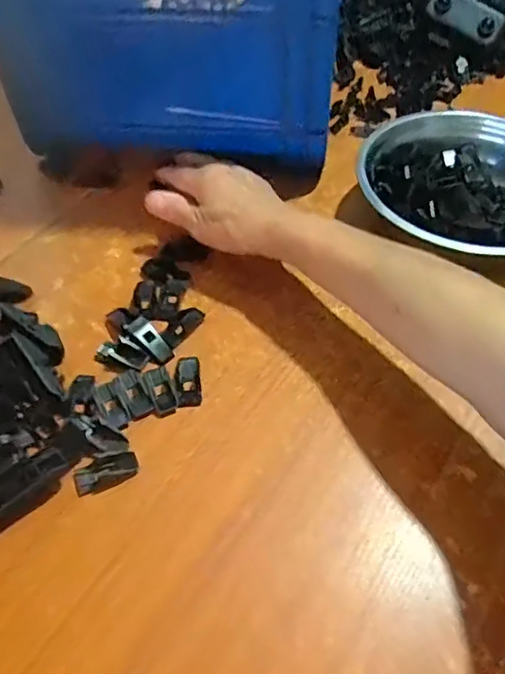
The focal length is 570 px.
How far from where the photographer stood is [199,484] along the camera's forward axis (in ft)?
1.27

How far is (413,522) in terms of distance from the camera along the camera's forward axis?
1.196 ft

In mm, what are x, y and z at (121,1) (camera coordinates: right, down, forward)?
(-108, -277, 488)

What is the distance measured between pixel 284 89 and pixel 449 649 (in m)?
0.46

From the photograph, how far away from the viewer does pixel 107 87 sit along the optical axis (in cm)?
54.5

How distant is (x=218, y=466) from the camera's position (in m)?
0.40

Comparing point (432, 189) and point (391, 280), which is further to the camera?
point (432, 189)

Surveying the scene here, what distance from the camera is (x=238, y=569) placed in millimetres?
353

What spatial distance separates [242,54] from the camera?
1.668ft

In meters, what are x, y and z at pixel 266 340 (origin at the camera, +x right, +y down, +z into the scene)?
(0.012, 0.003, 0.461)

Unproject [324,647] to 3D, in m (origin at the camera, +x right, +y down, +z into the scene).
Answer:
(0.041, 0.177, 0.321)

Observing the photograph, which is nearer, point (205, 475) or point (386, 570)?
point (386, 570)

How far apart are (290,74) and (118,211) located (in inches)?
8.10

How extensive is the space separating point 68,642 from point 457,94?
686mm

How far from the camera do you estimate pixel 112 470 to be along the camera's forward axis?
387 mm

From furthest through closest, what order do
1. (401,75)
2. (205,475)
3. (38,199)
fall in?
1. (401,75)
2. (38,199)
3. (205,475)

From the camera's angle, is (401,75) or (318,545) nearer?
(318,545)

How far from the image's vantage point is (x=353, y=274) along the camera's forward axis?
386 mm

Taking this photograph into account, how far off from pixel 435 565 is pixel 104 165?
1.580ft

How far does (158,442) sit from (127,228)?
235 mm

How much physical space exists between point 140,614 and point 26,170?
0.47 m

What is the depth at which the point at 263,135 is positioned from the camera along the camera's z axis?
0.56 metres

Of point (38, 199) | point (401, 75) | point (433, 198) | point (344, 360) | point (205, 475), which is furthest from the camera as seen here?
point (401, 75)
